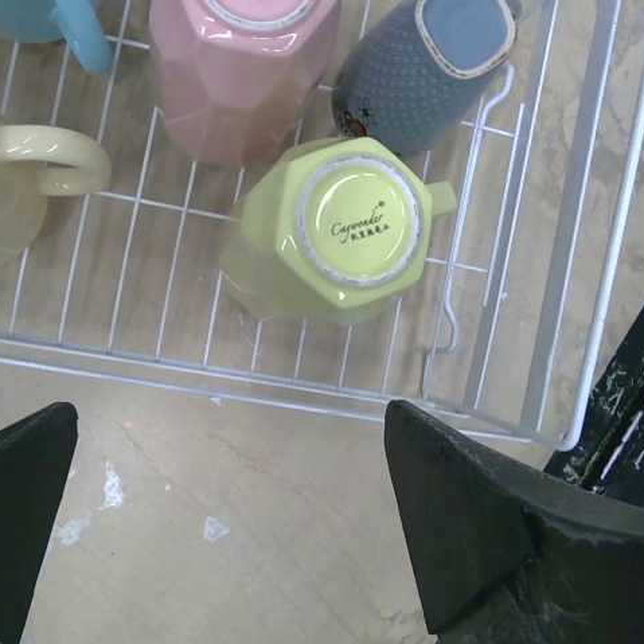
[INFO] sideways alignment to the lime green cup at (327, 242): right by 3.3 cm
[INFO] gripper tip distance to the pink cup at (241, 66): 12.9 cm
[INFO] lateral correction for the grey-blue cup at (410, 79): right
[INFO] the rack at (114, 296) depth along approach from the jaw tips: 15.5 cm
